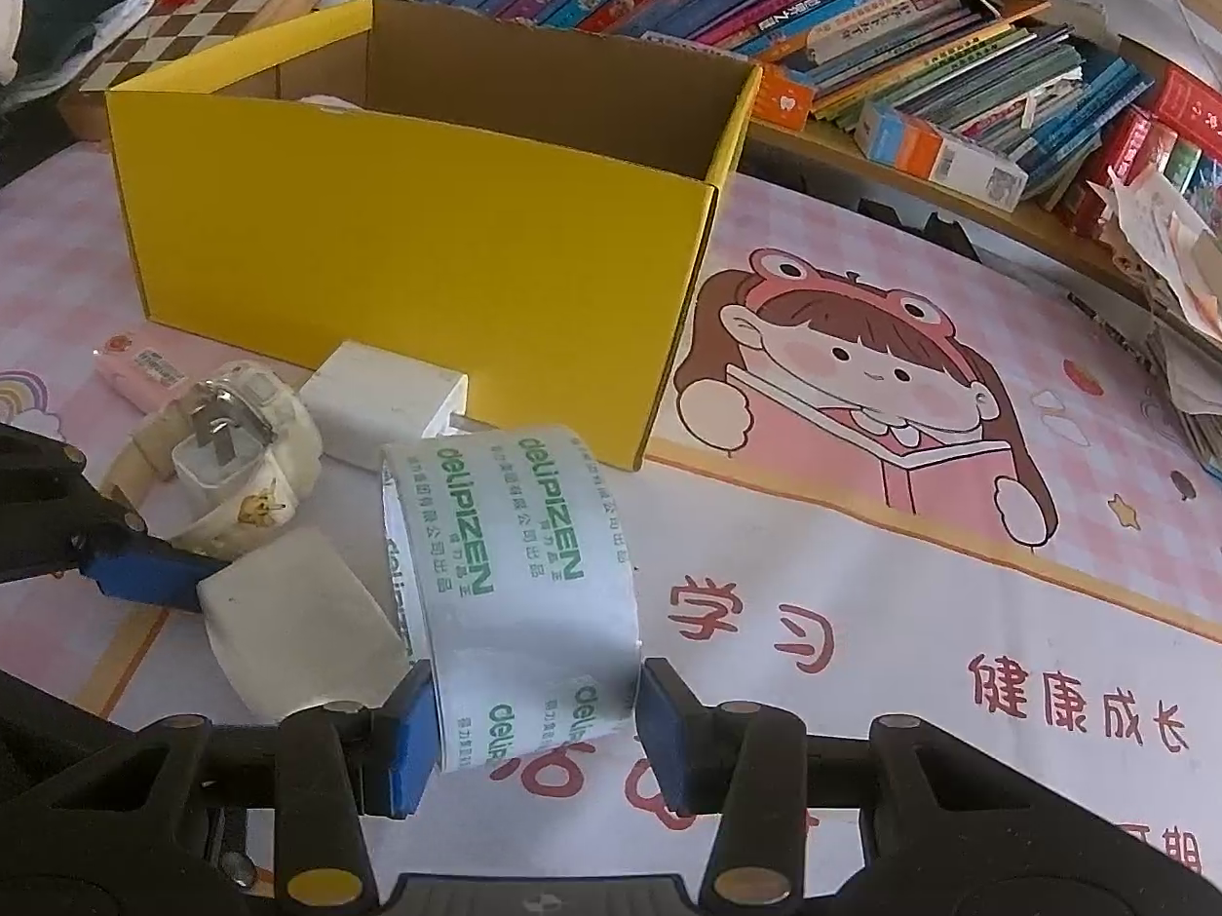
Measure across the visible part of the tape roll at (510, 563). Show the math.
True size ≈ 6.5 cm
Edges: (490, 432), (538, 751)
Apparent size = √((538 - 490)² + (751 - 432)²) = 323 px
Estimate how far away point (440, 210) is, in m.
0.218
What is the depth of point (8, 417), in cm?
25.8
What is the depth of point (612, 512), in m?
0.140
